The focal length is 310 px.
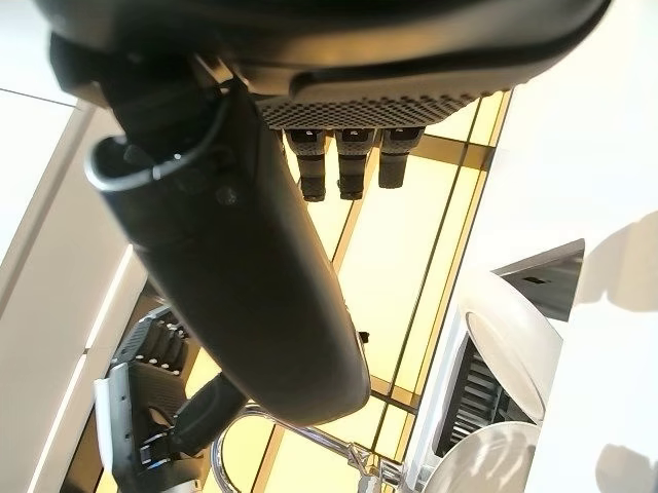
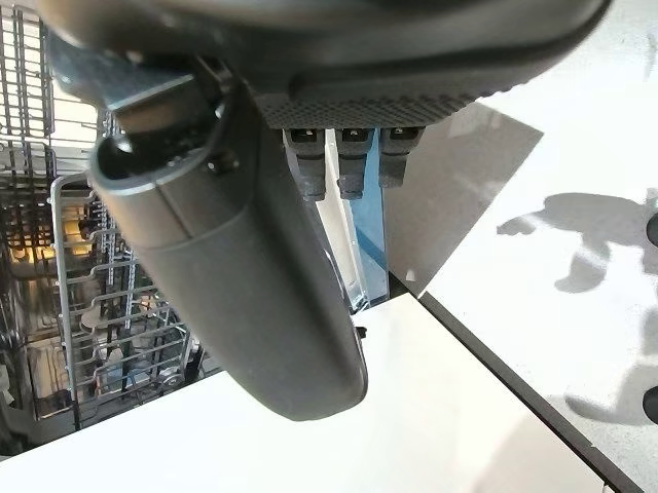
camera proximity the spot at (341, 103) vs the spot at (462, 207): spot at (341, 103)
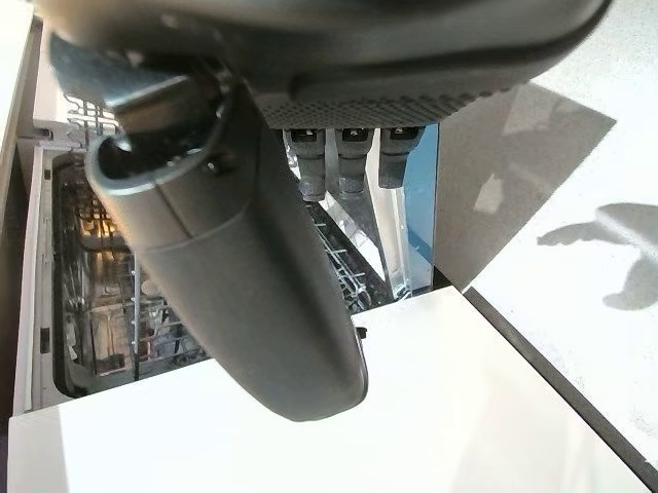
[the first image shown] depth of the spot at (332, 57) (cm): 5
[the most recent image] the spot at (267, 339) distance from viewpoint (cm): 8
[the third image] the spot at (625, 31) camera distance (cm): 43
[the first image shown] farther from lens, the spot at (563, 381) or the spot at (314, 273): spot at (563, 381)
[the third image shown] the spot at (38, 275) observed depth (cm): 39
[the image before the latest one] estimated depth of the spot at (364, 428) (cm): 45
